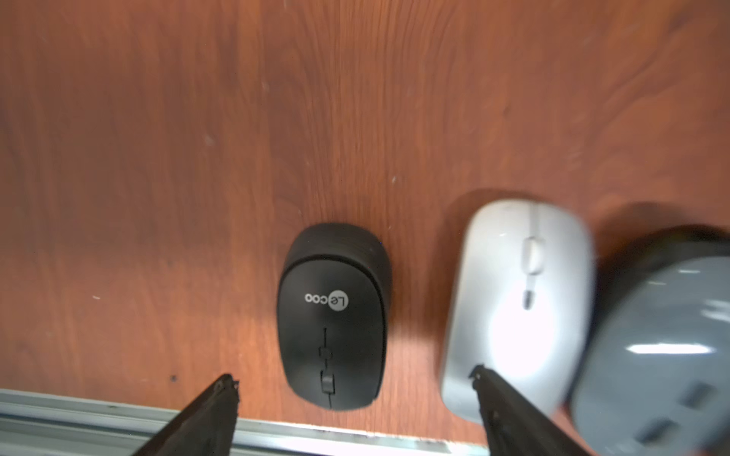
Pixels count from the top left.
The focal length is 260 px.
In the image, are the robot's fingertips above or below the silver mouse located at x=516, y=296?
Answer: Below.
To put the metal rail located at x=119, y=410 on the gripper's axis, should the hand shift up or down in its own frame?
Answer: Down.
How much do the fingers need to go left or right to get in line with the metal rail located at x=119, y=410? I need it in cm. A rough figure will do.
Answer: Left by 18 cm.
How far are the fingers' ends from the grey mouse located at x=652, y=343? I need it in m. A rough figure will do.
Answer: Roughly 0.13 m.
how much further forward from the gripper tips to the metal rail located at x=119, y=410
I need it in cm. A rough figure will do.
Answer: Roughly 5 cm.
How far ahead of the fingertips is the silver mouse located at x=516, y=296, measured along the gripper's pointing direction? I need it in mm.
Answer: Roughly 28 mm.
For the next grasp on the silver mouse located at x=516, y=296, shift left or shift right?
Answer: Right.
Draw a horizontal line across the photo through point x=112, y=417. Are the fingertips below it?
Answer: No.
